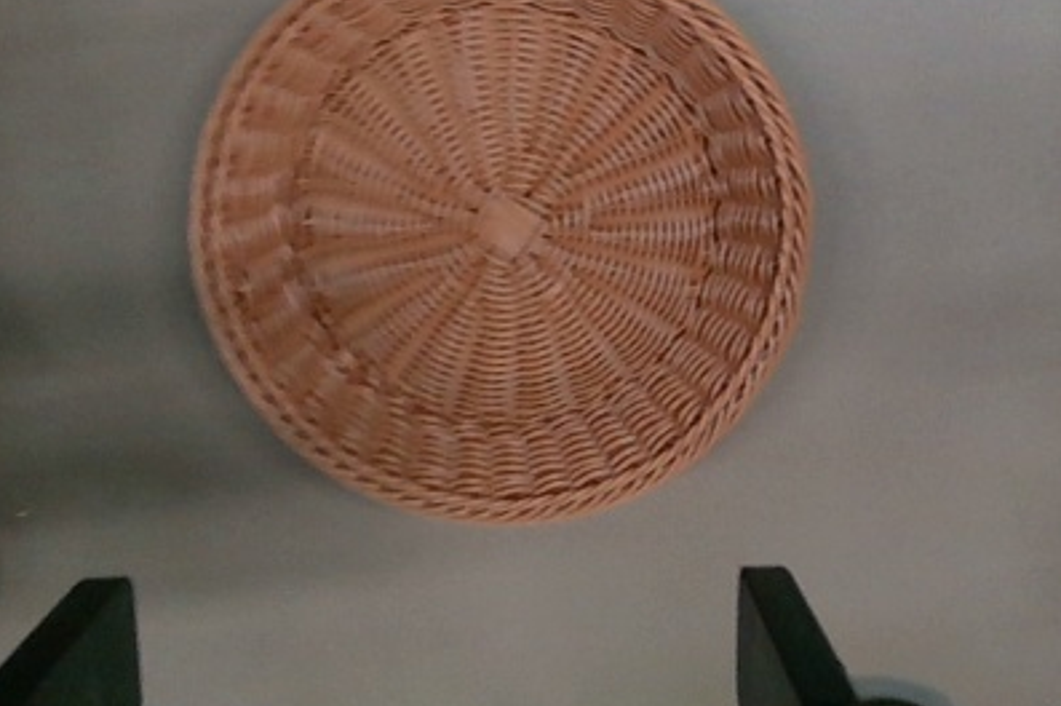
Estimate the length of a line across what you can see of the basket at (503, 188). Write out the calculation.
Real size ≈ 29.2 cm
Opposite edges: (192, 197), (805, 244)
Size in the image = √((805 - 192)² + (244 - 197)²) = 615 px
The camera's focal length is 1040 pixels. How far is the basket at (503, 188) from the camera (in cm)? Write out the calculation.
Depth = focal length · real size / size in the image = 1040 · 29.2 / 615 = 49.4 cm
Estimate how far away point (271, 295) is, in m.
0.517
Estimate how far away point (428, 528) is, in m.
0.583
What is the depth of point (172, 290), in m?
0.544
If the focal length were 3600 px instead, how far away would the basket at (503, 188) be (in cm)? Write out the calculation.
Depth = focal length · real size / size in the image = 3600 · 29.2 / 615 = 170.9 cm
